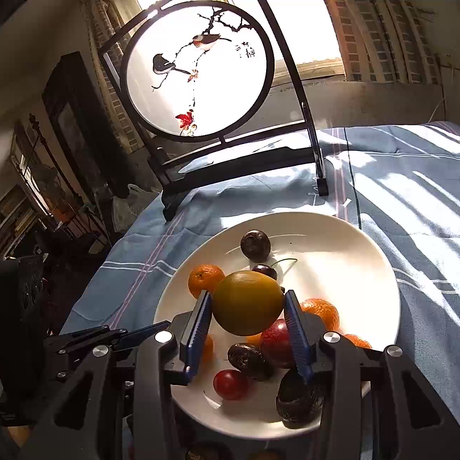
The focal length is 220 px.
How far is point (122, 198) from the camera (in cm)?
118.2
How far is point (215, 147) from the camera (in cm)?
40.3
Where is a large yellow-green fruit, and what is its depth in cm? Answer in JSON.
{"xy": [248, 301], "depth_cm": 11.0}
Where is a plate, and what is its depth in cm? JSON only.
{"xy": [335, 269], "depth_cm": 21.9}
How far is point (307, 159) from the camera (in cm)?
37.5
